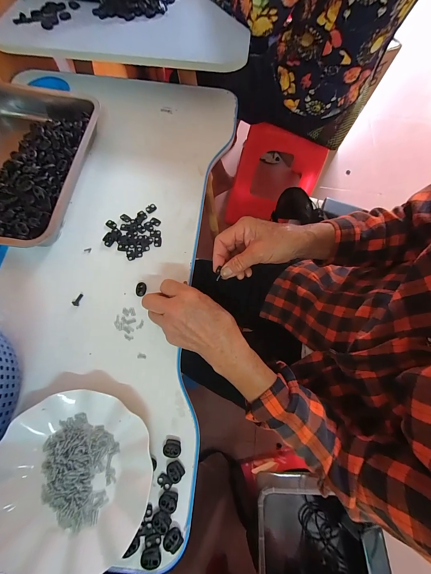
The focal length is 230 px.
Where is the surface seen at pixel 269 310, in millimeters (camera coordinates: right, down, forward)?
(111, 48, 479)

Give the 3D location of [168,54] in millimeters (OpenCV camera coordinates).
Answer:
(-97, -478, 480)

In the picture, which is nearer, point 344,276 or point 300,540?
point 344,276

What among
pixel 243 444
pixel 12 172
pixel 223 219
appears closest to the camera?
pixel 12 172

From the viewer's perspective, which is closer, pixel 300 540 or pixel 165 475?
pixel 165 475

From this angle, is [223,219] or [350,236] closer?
[350,236]

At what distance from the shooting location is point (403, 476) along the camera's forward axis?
8.45 inches

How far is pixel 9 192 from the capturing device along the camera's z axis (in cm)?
36.9

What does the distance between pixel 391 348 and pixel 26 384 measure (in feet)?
1.528

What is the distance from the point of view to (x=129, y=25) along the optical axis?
18.34 inches

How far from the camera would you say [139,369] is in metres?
0.321

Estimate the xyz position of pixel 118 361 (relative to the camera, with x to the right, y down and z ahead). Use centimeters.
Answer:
(-13.4, 10.3, 32.4)

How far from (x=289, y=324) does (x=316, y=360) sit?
0.295 ft

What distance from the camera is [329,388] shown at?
36.5cm

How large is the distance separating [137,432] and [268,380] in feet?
0.550

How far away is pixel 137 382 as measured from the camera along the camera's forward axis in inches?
12.40

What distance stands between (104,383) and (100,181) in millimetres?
348

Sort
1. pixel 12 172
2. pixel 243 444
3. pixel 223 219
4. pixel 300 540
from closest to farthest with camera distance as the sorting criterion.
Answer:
pixel 12 172 < pixel 300 540 < pixel 243 444 < pixel 223 219

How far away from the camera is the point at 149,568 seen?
25.1 cm

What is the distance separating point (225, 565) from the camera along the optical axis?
73.1 centimetres

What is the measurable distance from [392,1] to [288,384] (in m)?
0.732

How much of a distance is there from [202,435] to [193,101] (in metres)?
0.975

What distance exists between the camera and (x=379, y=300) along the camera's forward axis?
321 millimetres
